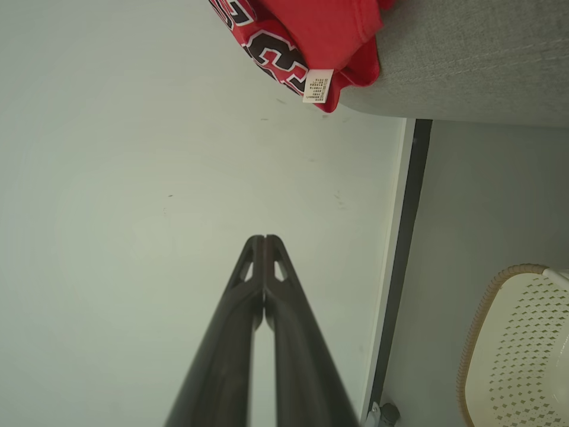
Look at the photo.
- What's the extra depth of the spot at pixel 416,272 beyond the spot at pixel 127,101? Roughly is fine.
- 183 mm.
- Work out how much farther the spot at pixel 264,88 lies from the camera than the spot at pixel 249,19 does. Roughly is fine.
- 337 mm.
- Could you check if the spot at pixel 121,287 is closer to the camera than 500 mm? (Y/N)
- N.
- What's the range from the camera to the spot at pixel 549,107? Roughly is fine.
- 167 mm.
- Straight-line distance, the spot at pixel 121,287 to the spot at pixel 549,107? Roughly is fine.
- 800 mm.
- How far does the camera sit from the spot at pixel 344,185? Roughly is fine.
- 664 mm.
